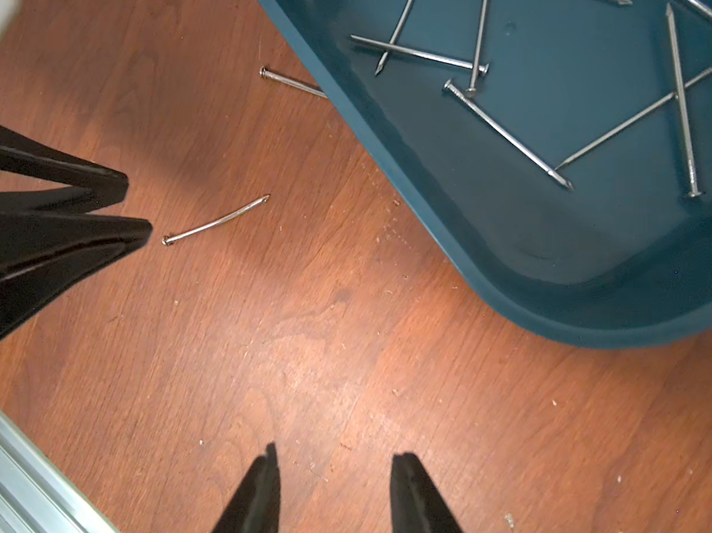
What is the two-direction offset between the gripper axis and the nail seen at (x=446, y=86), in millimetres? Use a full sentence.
The alignment correction needed for the nail seen at (x=446, y=86) in gripper coordinates is 50mm right and 74mm up.
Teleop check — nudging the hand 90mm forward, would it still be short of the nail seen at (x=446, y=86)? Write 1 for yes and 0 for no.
1
